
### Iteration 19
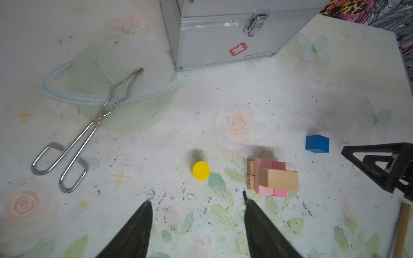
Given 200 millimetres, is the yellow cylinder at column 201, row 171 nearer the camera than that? No

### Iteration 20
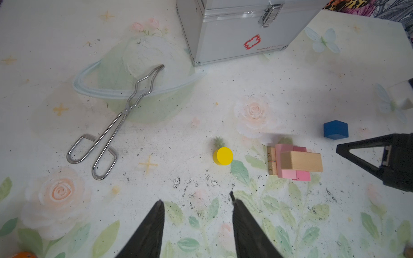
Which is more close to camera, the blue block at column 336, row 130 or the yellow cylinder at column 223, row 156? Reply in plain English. Of the blue block at column 336, row 130 and the yellow cylinder at column 223, row 156, the lower depth value goes to the yellow cylinder.

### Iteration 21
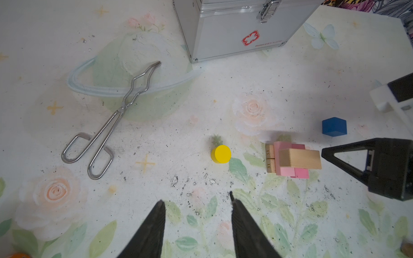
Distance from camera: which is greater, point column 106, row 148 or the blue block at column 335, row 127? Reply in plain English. Out of point column 106, row 148 and the blue block at column 335, row 127, the one further from the camera is the blue block at column 335, row 127.
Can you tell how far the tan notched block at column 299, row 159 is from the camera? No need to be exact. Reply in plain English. The distance from the camera to the tan notched block at column 299, row 159 comes out to 266 millimetres.
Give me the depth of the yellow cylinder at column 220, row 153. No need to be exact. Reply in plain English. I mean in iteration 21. The camera depth at the yellow cylinder at column 220, row 153 is 270 millimetres.
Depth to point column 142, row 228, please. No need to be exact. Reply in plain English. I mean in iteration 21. Point column 142, row 228 sits 72 millimetres from the camera.

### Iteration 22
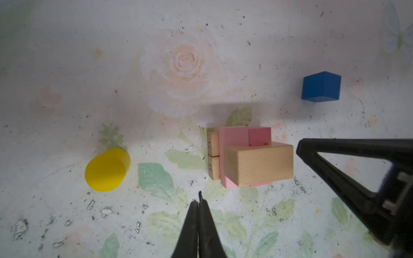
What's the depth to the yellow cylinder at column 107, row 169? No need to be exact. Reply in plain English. The yellow cylinder at column 107, row 169 appears at a camera distance of 125 millimetres.
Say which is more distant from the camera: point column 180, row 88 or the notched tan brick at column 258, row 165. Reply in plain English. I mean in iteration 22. From the camera's viewpoint, the farther of point column 180, row 88 and the notched tan brick at column 258, row 165 is point column 180, row 88.
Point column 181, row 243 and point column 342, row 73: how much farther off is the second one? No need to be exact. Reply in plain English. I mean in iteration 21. Seen from the camera, point column 342, row 73 lies further off than point column 181, row 243 by about 161 millimetres.
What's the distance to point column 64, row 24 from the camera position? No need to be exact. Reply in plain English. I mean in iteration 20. The estimated depth of point column 64, row 24 from the camera is 302 millimetres.
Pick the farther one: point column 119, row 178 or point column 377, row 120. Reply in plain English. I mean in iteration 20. Comparing point column 119, row 178 with point column 377, row 120, the object at greater depth is point column 377, row 120.
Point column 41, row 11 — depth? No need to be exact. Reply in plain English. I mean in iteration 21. The z-distance from the camera to point column 41, row 11 is 287 millimetres.
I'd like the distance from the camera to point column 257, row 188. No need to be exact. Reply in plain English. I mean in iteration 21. Relative to the camera, point column 257, row 188 sits at a depth of 302 millimetres.
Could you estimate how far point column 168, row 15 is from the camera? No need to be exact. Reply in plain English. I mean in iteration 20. Point column 168, row 15 is at a depth of 356 millimetres.
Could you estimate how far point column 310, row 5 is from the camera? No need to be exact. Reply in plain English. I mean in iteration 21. Measured from the camera, point column 310, row 5 is 286 millimetres away.
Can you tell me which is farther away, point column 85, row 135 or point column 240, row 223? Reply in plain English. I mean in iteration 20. Of the two, point column 85, row 135 and point column 240, row 223, the farther is point column 85, row 135.
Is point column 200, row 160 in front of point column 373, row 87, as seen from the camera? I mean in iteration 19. Yes
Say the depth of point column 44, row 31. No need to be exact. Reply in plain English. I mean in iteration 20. The camera sees point column 44, row 31 at a depth of 290 millimetres.
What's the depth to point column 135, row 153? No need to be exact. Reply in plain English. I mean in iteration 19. The z-distance from the camera to point column 135, row 153 is 272 millimetres.
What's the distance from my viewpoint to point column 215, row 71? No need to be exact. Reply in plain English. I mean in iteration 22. From where the picture was taken, point column 215, row 71 is about 182 millimetres away.
